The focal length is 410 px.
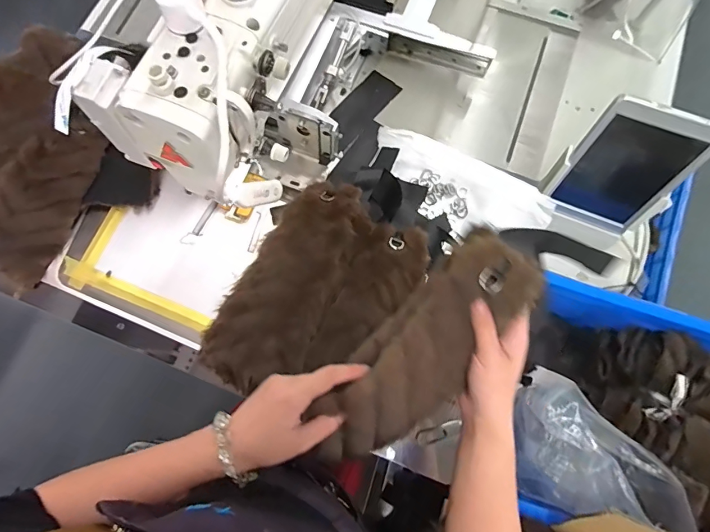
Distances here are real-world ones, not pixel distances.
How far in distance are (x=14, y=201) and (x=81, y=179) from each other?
0.291 feet

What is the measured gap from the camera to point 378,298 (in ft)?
1.63

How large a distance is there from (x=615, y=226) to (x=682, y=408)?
28.9 cm

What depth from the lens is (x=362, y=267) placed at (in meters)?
0.51

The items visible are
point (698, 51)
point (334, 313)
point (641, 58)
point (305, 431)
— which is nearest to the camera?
point (305, 431)

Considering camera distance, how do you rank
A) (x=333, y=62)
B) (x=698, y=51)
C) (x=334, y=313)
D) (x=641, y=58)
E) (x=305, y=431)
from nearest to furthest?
(x=305, y=431)
(x=334, y=313)
(x=333, y=62)
(x=641, y=58)
(x=698, y=51)

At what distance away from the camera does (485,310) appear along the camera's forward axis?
38.6 centimetres

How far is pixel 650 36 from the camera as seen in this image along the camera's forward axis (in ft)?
2.92

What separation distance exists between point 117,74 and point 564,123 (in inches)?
30.77

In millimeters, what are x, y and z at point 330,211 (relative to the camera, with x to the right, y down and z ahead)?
(-31, -67, 504)

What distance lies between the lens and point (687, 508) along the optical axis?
0.56m

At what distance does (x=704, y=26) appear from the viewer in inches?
79.43

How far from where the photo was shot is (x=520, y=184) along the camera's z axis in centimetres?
63.6

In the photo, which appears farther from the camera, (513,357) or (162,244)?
(162,244)

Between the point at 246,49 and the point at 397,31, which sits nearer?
the point at 246,49

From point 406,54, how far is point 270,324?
49.7cm

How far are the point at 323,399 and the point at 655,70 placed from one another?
941mm

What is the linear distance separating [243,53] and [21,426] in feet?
5.61

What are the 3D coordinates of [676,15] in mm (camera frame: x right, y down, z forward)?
(615, -482, 844)

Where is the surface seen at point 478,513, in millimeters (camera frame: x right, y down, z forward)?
(110, 223, 381)

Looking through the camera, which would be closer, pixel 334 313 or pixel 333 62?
pixel 334 313

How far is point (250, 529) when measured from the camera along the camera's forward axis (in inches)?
11.53

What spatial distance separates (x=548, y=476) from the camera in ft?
1.96
